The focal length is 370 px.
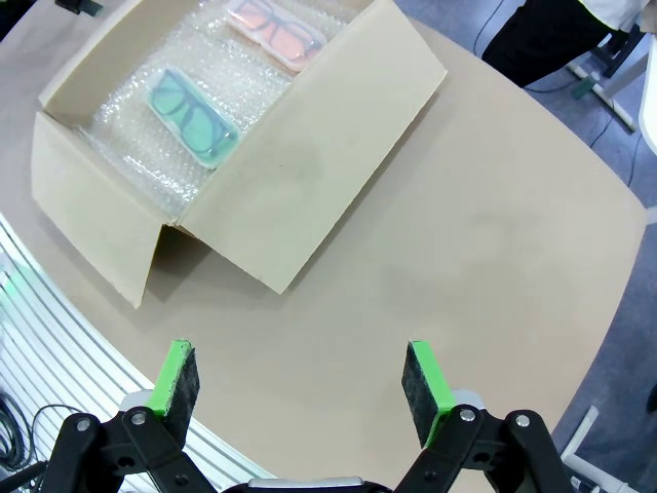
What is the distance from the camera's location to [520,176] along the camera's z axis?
42.4cm

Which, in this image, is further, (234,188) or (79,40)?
(79,40)

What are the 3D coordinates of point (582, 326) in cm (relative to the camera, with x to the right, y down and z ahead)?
(32.8, 9.4, 39.8)

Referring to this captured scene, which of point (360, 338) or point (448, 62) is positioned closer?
point (360, 338)

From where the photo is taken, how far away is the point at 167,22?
16.24 inches

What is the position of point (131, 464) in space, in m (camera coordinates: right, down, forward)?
(-0.055, 0.058, 0.081)

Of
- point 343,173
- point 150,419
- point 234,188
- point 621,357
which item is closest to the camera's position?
point 150,419

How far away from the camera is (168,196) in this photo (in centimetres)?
39.8

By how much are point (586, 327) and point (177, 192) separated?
537 mm

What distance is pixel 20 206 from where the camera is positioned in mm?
415

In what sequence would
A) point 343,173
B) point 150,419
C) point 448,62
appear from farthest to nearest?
point 448,62
point 343,173
point 150,419

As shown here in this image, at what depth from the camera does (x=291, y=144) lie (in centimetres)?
34.2

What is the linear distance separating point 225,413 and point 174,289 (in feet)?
0.498

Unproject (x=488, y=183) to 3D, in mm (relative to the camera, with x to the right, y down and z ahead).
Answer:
(194, -86, 421)

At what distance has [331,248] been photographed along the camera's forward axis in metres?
0.406

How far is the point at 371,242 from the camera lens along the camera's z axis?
40.7 centimetres

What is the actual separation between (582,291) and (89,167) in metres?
0.589

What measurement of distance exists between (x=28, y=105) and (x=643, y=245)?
2158 millimetres

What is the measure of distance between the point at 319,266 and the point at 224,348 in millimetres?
139

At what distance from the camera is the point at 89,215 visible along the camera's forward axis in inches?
13.12

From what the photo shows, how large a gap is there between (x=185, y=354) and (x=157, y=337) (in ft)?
1.036

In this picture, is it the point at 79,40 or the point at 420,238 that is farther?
the point at 79,40

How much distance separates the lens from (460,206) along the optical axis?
1.362ft
